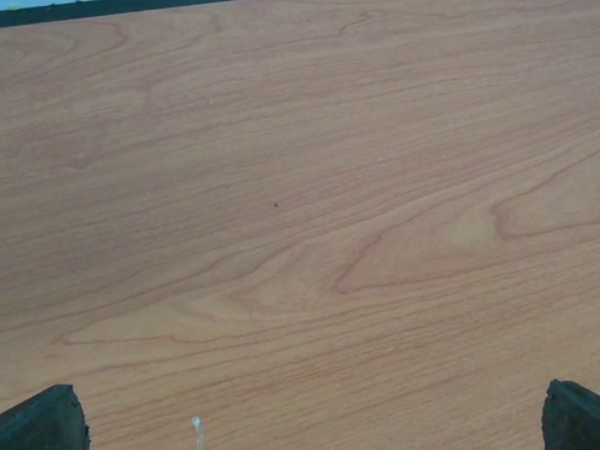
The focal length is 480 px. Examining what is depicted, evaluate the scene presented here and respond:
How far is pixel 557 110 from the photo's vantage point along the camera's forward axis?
330mm

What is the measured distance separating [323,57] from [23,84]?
0.182 meters

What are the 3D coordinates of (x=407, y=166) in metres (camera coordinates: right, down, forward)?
(0.065, -0.035, 0.293)

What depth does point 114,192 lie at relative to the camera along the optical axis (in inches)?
10.20

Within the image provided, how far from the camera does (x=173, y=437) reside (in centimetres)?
21.4

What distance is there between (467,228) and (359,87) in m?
0.113

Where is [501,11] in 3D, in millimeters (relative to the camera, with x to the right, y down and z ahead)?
(152, -161, 362)

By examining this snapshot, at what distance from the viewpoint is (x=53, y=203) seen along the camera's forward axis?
0.252m

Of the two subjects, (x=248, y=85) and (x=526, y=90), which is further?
(x=526, y=90)

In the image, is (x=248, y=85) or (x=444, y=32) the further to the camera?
(x=444, y=32)

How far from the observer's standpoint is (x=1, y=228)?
243 millimetres

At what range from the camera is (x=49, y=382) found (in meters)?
0.216

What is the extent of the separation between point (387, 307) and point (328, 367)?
45 millimetres

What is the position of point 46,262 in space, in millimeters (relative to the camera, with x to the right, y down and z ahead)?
(-126, 19, 239)

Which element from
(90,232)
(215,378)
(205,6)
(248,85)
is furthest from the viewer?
(205,6)

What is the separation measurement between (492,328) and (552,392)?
179 mm

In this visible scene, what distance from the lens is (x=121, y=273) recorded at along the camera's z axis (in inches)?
9.50

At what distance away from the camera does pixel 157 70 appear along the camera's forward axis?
0.296m

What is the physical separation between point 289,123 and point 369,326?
0.425 ft

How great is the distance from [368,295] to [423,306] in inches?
1.21

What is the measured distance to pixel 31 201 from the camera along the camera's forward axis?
251 millimetres

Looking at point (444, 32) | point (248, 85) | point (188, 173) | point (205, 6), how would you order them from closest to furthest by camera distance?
point (188, 173) < point (248, 85) < point (205, 6) < point (444, 32)

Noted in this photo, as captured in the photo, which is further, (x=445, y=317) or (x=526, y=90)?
(x=526, y=90)
